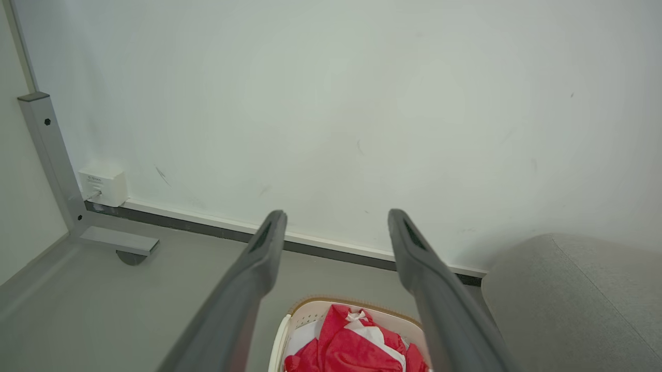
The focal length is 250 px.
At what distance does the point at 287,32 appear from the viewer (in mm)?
481

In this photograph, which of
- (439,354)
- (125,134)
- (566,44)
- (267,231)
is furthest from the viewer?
(125,134)

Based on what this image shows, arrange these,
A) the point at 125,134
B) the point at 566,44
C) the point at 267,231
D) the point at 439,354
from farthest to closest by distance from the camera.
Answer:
the point at 125,134 → the point at 566,44 → the point at 267,231 → the point at 439,354

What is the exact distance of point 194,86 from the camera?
538 millimetres

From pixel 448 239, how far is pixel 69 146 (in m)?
1.069

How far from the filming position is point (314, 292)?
2.246 feet

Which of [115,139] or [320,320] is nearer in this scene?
[320,320]

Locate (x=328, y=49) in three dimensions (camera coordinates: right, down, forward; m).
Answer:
(-0.006, -0.293, 0.494)

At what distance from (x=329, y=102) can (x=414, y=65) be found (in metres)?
0.187

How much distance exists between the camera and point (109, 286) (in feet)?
1.855

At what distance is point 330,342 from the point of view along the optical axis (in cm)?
46.9

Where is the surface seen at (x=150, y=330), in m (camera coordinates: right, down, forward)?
(-0.379, 0.281, 0.512)

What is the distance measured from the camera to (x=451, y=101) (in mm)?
539

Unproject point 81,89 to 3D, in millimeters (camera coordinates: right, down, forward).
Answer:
(-570, -246, 545)

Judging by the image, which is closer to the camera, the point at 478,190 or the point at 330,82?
the point at 330,82

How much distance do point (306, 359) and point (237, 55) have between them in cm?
60.5

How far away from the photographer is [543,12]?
17.54 inches

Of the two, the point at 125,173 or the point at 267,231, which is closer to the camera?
the point at 267,231

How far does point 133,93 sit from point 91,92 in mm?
103

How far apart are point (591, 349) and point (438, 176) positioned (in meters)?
0.426

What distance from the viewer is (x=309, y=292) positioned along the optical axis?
68.0cm

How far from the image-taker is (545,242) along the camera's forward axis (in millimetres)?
557

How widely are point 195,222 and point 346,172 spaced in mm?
462
